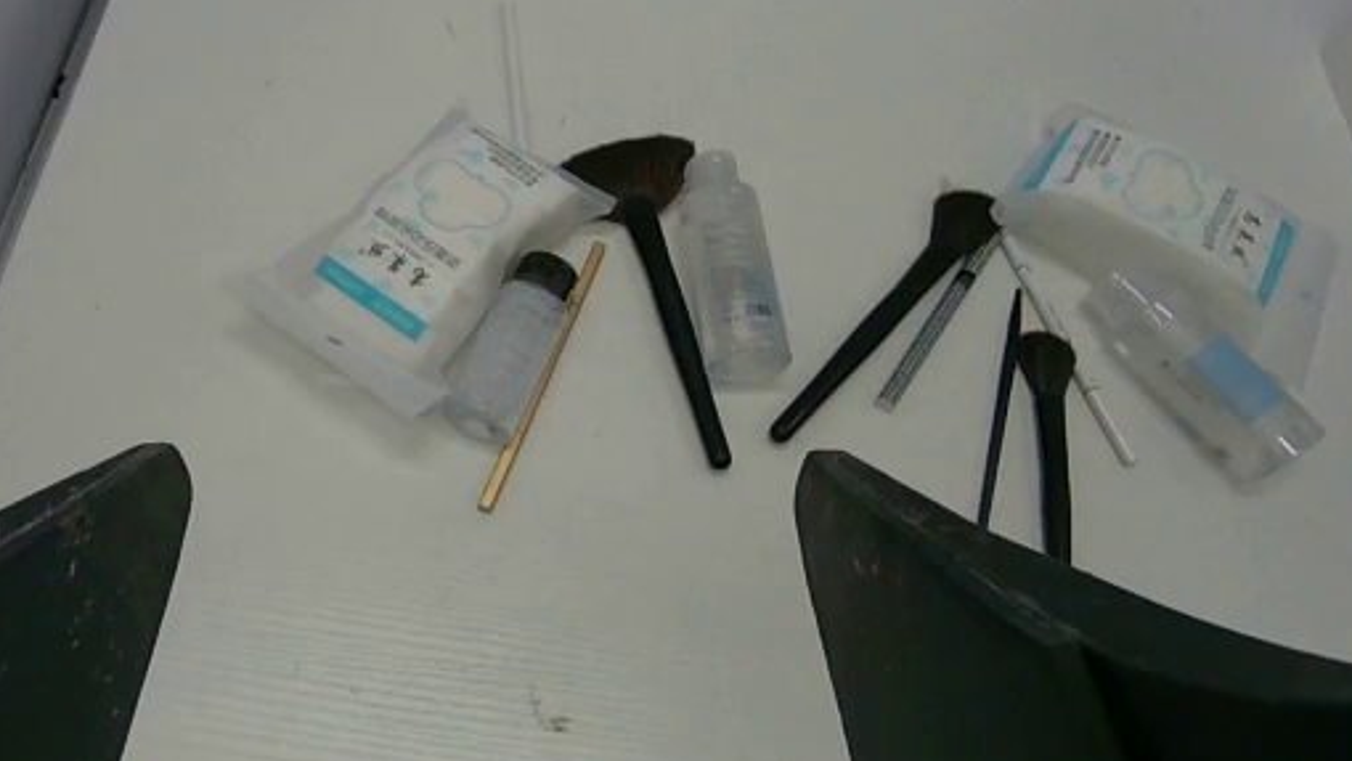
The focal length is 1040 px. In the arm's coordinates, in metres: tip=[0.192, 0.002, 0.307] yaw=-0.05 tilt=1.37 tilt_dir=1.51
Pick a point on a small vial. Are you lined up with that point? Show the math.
Small vial: pixel (727, 253)
Spot straight below the gripper: (460, 742)
Gap right in the image: about 0.117 m
Gap up in the image: about 0.216 m
Image right, in the arm's axes = (cos(yaw), sin(yaw)) = (cos(-0.05), sin(-0.05)) = (0.999, -0.050)
Image up, in the arm's axes = (-sin(yaw), cos(yaw)) = (0.050, 0.999)
Move = gap right * image right + gap up * image up = 0.117 * (0.999, -0.050) + 0.216 * (0.050, 0.999) = (0.128, 0.210) m
New position = tip + move = (0.192, 0.002) + (0.128, 0.210) = (0.320, 0.212) m
Distance to move = sqrt(0.128^2 + 0.210^2) = 0.246 m
Lined up (within 0.02 m)? 0.246 >= 0.02, so no
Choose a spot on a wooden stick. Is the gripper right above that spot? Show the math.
Wooden stick: pixel (597, 253)
Spot straight below the gripper: (460, 742)
Gap right in the image: about 0.060 m
Gap up in the image: about 0.233 m
Image right, in the arm's axes = (cos(yaw), sin(yaw)) = (cos(-0.05), sin(-0.05)) = (0.999, -0.050)
Image up, in the arm's axes = (-sin(yaw), cos(yaw)) = (0.050, 0.999)
Move = gap right * image right + gap up * image up = 0.060 * (0.999, -0.050) + 0.233 * (0.050, 0.999) = (0.072, 0.230) m
New position = tip + move = (0.192, 0.002) + (0.072, 0.230) = (0.264, 0.232) m
Distance to move = sqrt(0.072^2 + 0.230^2) = 0.241 m
Lined up (within 0.02 m)? 0.241 >= 0.02, so no
